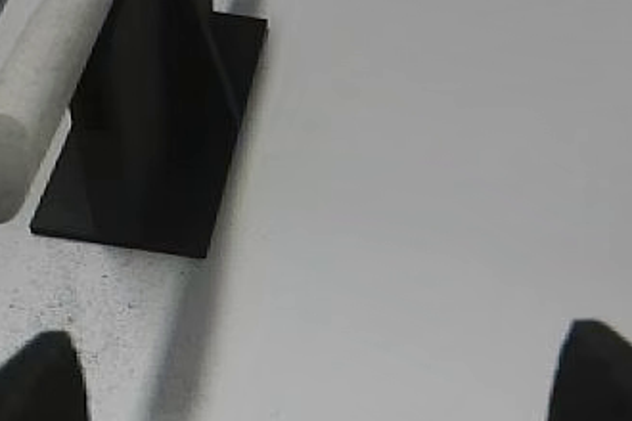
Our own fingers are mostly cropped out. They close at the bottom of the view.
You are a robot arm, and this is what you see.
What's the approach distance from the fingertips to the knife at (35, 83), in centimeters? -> 15.8 centimeters
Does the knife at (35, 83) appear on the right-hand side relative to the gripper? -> no
